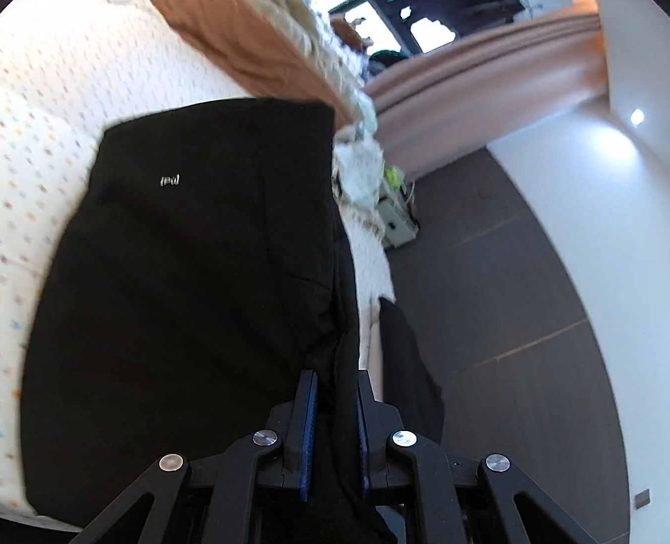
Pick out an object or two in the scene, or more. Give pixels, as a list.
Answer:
- white wall (653, 251)
- orange blanket (240, 33)
- black garment (191, 272)

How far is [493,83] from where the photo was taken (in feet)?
4.557

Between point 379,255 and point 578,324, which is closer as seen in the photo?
point 379,255

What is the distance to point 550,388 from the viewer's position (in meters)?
1.064

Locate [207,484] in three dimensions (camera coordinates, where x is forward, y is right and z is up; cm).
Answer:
(5.8, -3.2, -5.2)

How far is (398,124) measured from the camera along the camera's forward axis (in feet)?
5.397

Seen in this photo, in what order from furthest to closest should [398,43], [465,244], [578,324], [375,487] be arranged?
[398,43] → [465,244] → [578,324] → [375,487]

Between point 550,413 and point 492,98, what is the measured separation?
176.1 cm

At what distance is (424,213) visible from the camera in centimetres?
191.4

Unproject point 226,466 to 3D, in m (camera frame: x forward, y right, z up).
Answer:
(0.061, -0.027, -0.047)

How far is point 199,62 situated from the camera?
532 millimetres

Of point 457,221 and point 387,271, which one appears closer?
point 387,271

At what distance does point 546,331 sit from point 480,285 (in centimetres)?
44.1

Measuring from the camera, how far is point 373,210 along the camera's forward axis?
1.073 m

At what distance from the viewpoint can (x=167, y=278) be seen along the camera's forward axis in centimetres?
16.8

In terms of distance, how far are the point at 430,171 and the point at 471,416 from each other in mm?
1596

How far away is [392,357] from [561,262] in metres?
1.328

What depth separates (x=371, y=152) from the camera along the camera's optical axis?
982mm
